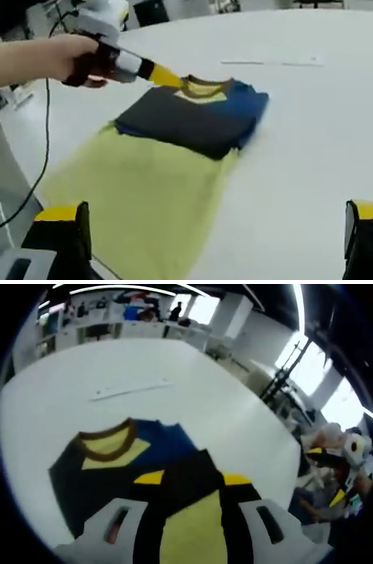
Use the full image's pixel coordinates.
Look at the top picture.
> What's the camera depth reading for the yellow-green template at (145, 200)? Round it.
33 cm
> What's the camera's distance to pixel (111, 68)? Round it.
29 cm
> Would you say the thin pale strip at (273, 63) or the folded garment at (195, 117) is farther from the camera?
the thin pale strip
